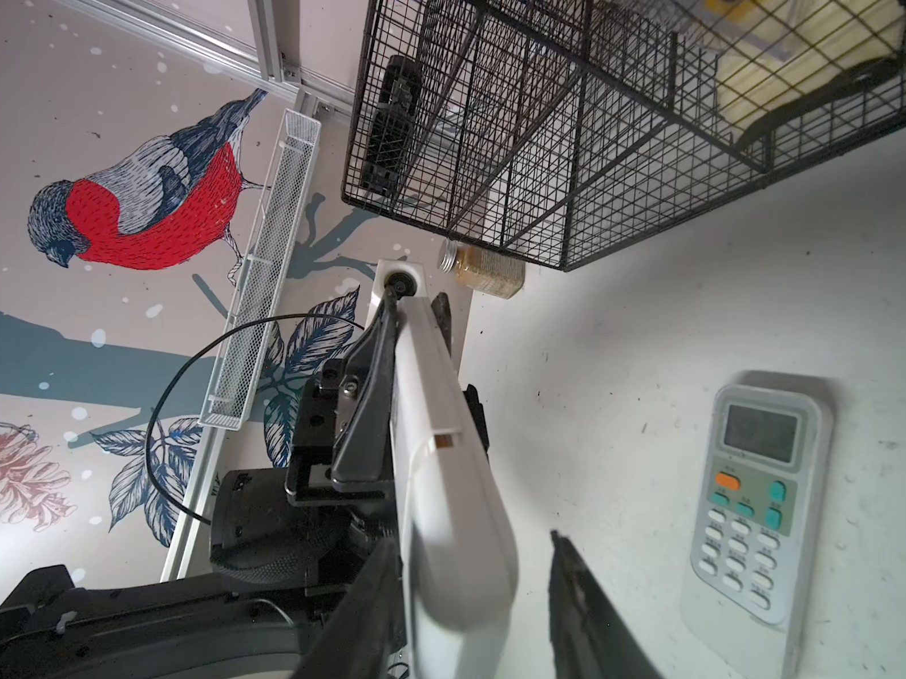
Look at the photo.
From the wrist cam's viewpoint, getting the tool on the slim white remote control at (744, 590) means going down.
For the fingertips to be even with the slim white remote control at (744, 590), the arm must advance 57 millimetres.
The left/right gap between the gripper fingers and the slim white remote control at (744, 590) measures 140 millimetres right.
